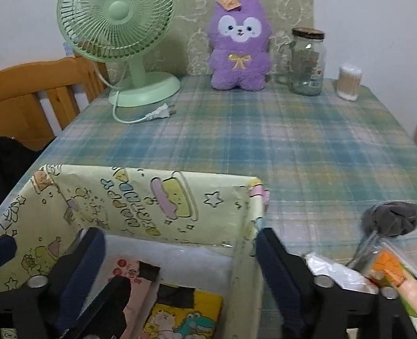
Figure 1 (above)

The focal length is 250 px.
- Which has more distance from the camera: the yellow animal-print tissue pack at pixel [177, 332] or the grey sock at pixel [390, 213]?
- the grey sock
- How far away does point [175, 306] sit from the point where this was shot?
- 6.3 inches
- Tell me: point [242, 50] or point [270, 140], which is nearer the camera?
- point [270, 140]
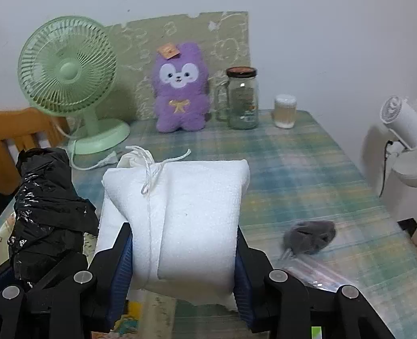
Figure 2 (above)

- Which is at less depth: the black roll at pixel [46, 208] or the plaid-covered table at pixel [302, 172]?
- the black roll
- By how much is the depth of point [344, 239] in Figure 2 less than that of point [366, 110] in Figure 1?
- 5.8 inches
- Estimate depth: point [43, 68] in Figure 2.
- 14.7 inches
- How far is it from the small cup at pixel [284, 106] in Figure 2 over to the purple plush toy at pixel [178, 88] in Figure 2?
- 9.9 inches
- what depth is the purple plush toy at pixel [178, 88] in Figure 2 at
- 21.4 inches
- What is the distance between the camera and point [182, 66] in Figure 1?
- 23.6 inches
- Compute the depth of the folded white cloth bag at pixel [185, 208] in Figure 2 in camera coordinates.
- 3.9 inches
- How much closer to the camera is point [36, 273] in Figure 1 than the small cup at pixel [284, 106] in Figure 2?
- 15.1 inches
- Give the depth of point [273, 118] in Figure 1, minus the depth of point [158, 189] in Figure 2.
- 12.2 inches
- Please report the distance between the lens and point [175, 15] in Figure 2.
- 20.8 inches
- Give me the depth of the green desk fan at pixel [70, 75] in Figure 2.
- 15.5 inches
